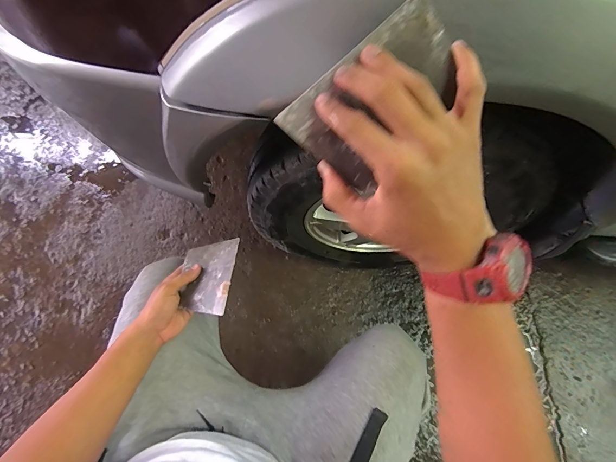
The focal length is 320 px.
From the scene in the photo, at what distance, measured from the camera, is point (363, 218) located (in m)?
0.259

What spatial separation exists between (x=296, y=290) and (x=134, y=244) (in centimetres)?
53.0

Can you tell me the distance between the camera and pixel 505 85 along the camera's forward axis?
0.327 meters

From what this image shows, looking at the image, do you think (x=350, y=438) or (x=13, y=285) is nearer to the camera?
(x=350, y=438)

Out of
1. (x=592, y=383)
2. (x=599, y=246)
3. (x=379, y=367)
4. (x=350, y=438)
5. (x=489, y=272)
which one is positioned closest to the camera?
(x=489, y=272)

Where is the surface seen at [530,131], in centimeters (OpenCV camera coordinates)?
(31.1, -14.0, 45.1)

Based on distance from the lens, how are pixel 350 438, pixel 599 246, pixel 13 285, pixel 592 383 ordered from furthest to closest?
1. pixel 13 285
2. pixel 592 383
3. pixel 599 246
4. pixel 350 438

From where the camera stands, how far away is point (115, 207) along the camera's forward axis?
106.1 centimetres

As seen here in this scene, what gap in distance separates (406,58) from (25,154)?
135.2 cm

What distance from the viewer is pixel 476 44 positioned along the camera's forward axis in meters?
0.292

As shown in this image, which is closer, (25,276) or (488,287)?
(488,287)

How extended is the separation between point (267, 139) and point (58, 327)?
2.720ft

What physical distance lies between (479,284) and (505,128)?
12.39 inches

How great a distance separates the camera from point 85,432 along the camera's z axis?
16.17 inches

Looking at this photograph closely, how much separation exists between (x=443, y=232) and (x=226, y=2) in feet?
0.988

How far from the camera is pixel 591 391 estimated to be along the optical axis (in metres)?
0.855

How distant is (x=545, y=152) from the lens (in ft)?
1.601

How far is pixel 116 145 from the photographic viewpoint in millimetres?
1013

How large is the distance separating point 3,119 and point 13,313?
29.42 inches

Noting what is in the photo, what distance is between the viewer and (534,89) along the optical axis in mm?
335

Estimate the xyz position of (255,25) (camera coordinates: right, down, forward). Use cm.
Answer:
(-5.1, -20.1, 31.4)

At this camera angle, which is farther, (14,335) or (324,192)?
(14,335)

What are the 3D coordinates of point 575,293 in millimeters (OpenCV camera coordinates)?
(796, 186, 956)
